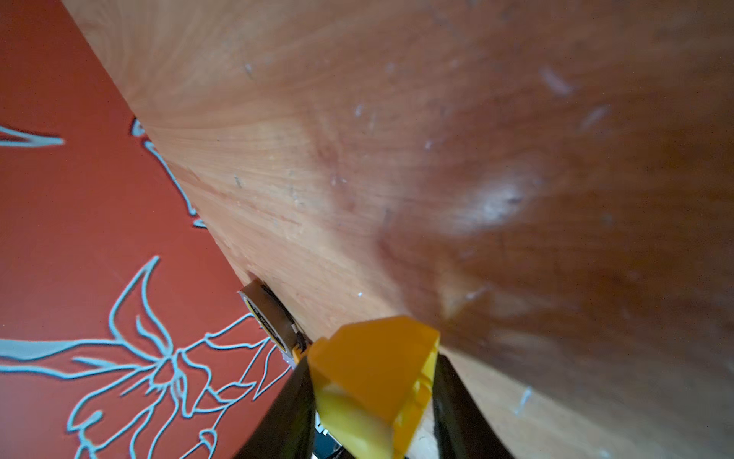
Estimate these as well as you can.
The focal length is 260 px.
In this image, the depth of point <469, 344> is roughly 92 millimeters.
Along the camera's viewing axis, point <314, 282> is 170 millimeters out.
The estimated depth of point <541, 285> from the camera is 61 millimeters.
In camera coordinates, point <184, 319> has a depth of 420 millimeters.
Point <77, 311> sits 338 millimeters from the camera.
